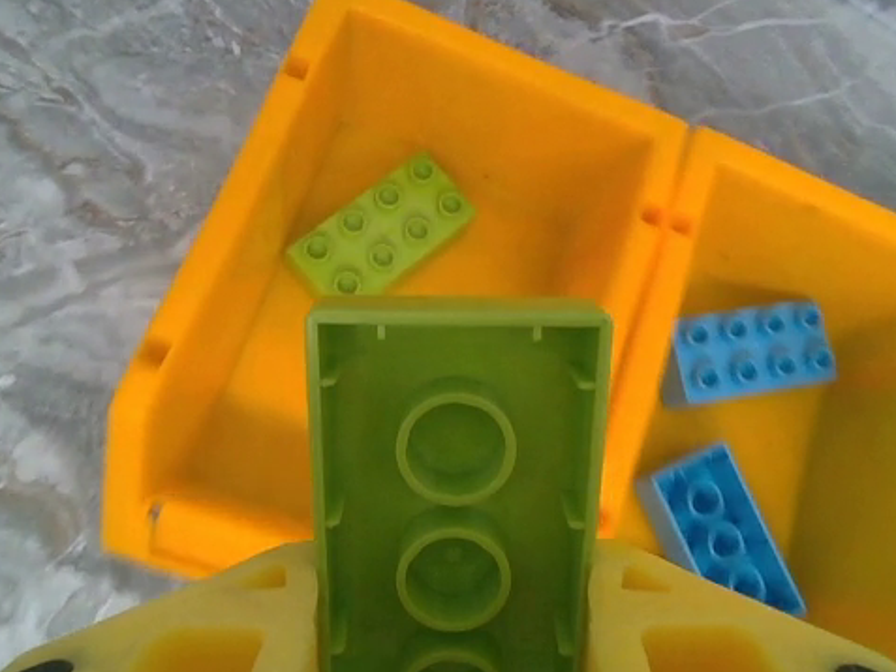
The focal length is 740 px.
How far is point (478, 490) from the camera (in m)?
0.077
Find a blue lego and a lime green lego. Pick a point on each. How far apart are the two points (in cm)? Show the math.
Blue lego: at (741, 351), depth: about 27.4 cm
Lime green lego: at (402, 220), depth: about 26.3 cm
Difference across the image: about 13.4 cm
Depth difference = 27.4 - 26.3 = 1.1 cm
Straight-line distance = sqrt(difference across the image^2 + depth difference^2) = sqrt(13.4^2 + 1.1^2) = 13.4 cm
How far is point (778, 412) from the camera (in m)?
0.291
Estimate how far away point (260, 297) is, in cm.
25.6
